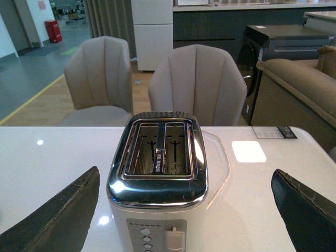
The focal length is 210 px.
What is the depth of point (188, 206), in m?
0.271
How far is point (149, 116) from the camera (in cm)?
44.9
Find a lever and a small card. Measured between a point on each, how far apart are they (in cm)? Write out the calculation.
Lever: at (174, 239), depth ~ 29.8 cm
Small card: at (275, 131), depth ~ 72.4 cm
Difference across the image ~ 39.5 cm
Depth difference = 72.4 - 29.8 = 42.6 cm
Total distance = sqrt(difference across the image**2 + depth difference**2) = sqrt(39.5**2 + 42.6**2) = 58.1 cm
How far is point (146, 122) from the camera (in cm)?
43.7
